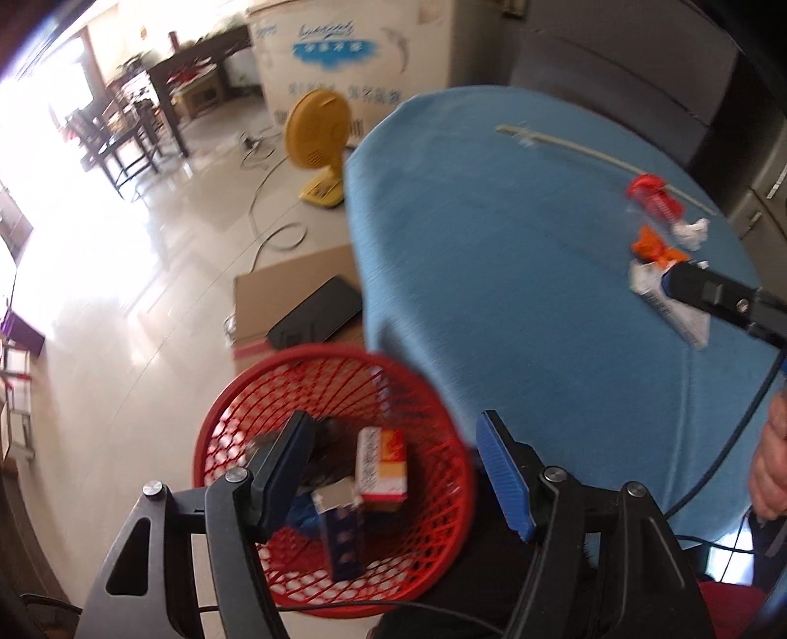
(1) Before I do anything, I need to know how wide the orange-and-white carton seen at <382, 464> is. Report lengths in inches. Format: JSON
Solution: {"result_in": 1.7}
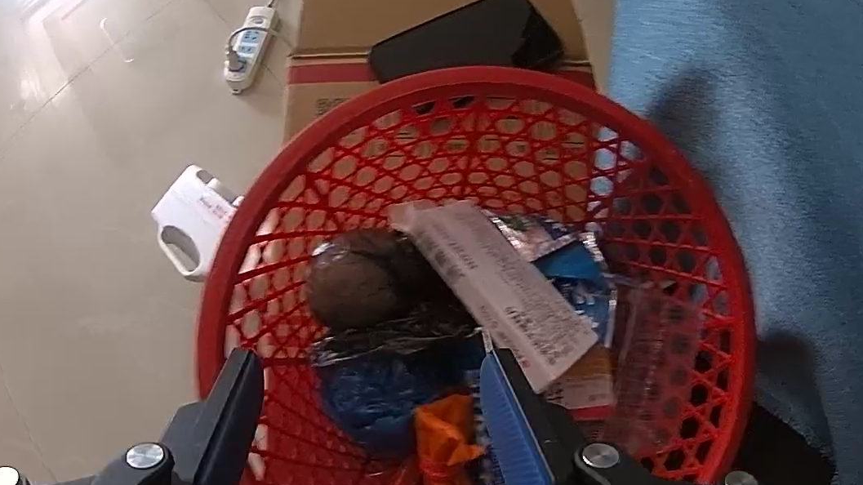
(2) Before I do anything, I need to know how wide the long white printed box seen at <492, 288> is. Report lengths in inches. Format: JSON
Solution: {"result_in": 1.4}
